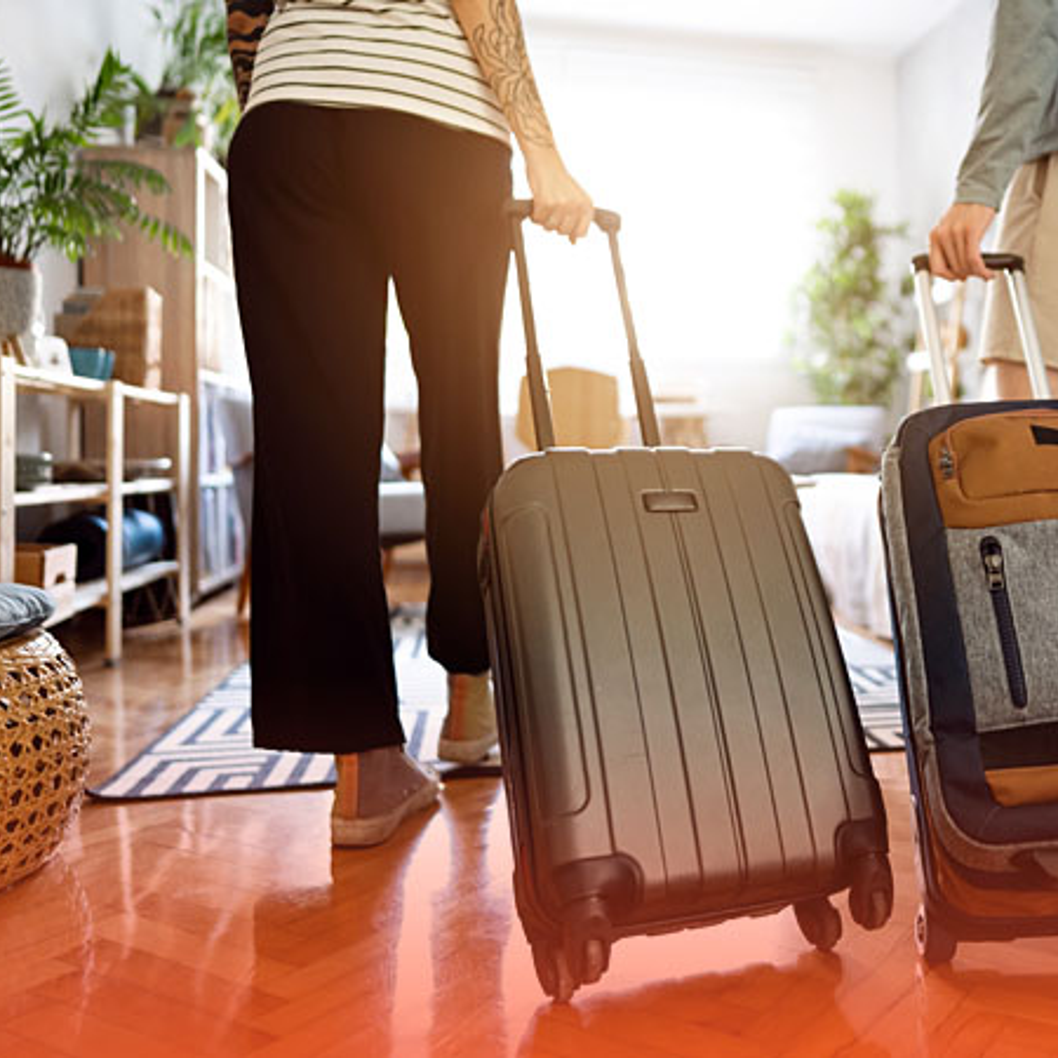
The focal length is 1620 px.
[request] Determine whether the black wide-leg pant at (x=332, y=396) is positioned farther from the camera than the gray hardshell suitcase at (x=671, y=697).
[reply] yes
[request] How far is the black wide-leg pant at (x=332, y=396) away from the gray hardshell suitcase at (x=671, y=697), in m?
[reply] 0.69
[request] Identify whichever of the point at (x=372, y=650) and the point at (x=1040, y=659) lies farther from the camera.
[reply] point at (x=372, y=650)
[request] How far does the point at (x=572, y=835) lie from the point of view of this shot, in m?
[reply] 1.79
